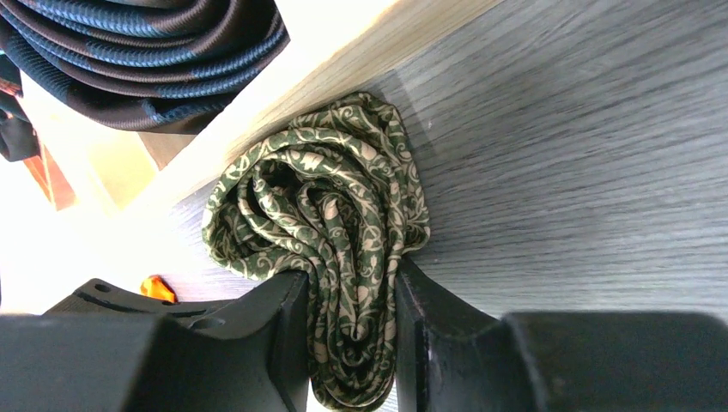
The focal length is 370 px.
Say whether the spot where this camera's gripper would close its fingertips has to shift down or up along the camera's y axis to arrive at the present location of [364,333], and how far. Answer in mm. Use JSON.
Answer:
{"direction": "down", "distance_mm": 18}

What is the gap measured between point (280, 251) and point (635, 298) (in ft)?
0.314

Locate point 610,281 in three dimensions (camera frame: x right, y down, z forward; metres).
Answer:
(0.058, 0.017, 0.085)

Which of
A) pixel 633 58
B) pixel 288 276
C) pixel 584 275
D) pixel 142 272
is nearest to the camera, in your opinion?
pixel 633 58

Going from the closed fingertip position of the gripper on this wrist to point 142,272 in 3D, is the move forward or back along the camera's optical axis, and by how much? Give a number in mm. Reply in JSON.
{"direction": "forward", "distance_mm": 248}

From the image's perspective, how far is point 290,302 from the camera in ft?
0.303

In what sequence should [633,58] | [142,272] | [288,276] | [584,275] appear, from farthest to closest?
[142,272]
[288,276]
[584,275]
[633,58]

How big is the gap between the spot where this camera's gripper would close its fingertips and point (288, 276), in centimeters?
4.4

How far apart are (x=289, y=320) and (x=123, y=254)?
414mm

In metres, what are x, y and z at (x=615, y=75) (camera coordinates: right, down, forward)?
(0.047, -0.025, 0.068)

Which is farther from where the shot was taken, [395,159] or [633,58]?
[395,159]

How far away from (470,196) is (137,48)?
9.9 cm

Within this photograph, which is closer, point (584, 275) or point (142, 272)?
point (584, 275)

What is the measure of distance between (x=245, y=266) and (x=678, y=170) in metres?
0.113

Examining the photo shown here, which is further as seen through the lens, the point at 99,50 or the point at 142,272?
the point at 142,272

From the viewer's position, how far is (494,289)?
0.354ft

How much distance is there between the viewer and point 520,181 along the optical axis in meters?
0.088

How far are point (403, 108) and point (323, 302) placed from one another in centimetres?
6.1

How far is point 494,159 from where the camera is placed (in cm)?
9.0

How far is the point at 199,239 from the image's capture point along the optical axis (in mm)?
242

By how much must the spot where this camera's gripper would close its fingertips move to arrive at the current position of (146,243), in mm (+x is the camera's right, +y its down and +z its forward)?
(-191, 12, 186)

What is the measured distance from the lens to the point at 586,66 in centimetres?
7.0

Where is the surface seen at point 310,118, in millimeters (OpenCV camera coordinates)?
(-14, -26, 107)

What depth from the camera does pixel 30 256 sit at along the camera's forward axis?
1.672ft

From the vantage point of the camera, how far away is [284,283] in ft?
0.335

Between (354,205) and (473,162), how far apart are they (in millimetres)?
38

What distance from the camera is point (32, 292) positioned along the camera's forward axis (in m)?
0.505
